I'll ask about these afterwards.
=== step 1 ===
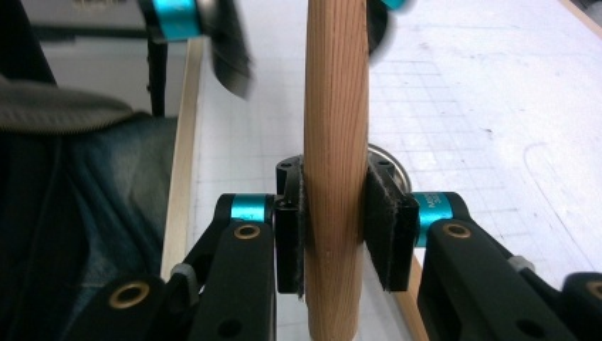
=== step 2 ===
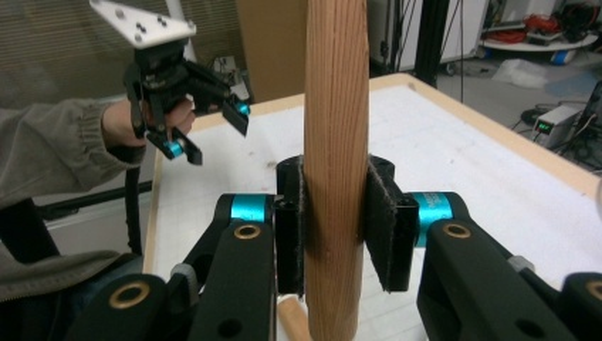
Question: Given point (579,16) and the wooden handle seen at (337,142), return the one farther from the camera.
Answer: Point (579,16) lies farther out.

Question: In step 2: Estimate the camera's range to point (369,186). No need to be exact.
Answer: Roughly 90 mm.

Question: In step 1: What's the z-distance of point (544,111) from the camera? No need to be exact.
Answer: Roughly 308 mm from the viewpoint.

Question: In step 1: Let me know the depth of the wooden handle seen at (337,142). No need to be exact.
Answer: That's 82 mm.

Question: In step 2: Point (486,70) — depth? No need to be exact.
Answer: The camera is 2330 mm from point (486,70).

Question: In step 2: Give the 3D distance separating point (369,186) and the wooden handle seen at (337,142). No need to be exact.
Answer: Close to 18 mm.

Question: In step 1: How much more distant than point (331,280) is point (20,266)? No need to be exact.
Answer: Around 115 mm, I think.

